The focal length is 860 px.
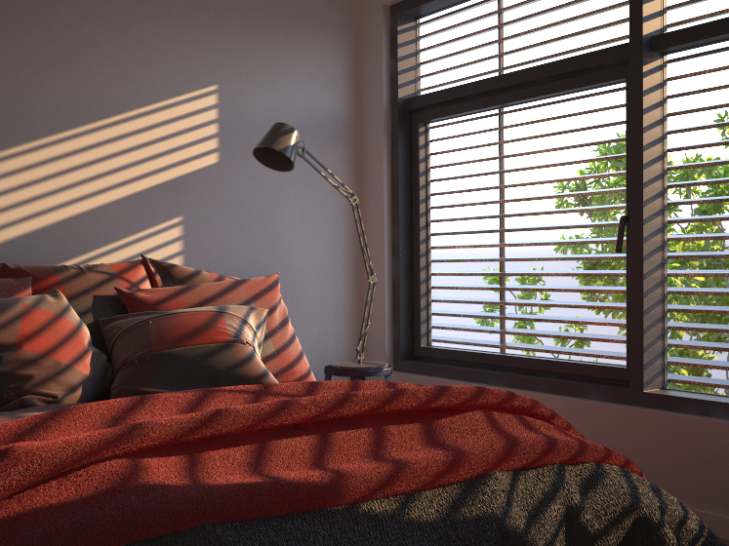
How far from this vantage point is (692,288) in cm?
337

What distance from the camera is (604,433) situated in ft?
11.5

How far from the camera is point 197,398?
7.60 feet

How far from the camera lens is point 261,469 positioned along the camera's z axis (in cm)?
194

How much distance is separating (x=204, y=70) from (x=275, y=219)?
810 millimetres

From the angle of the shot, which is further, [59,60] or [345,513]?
[59,60]

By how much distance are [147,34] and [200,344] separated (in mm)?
1717

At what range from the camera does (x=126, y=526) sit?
1606mm

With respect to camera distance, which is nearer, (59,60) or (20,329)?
(20,329)

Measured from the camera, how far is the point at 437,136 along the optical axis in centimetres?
451

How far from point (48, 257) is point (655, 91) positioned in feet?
8.54

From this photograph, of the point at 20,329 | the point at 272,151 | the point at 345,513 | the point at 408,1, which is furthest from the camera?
the point at 408,1

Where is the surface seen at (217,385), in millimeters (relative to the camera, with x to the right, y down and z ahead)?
(-509, 389, 2956)

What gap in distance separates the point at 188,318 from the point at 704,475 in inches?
76.8

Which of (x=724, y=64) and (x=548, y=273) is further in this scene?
(x=548, y=273)

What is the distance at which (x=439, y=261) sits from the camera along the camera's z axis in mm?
4506

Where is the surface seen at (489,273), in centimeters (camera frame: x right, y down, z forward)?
(61, 0, 423)

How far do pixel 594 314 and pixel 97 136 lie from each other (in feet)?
7.61

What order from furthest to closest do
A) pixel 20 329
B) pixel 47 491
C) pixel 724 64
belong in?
pixel 724 64 → pixel 20 329 → pixel 47 491

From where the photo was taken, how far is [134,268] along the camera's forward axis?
12.1 ft

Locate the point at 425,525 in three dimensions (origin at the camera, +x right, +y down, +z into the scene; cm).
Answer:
(14, 58, 198)

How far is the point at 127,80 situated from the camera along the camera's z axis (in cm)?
392

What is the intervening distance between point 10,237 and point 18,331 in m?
0.89
